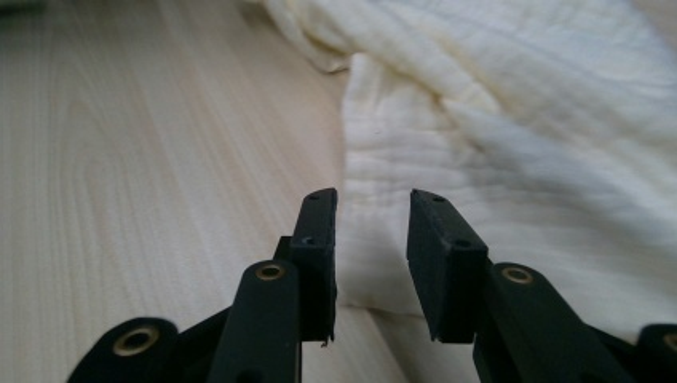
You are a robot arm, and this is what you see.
distance camera point (455, 195)
(in metres) Just the number.
Answer: 0.136
From this vantage point, how far off is point (173, 193)? (in metres) Just the number.
Answer: 0.158
Which is the more distant of point (130, 19) and point (422, 198)?
Answer: point (130, 19)
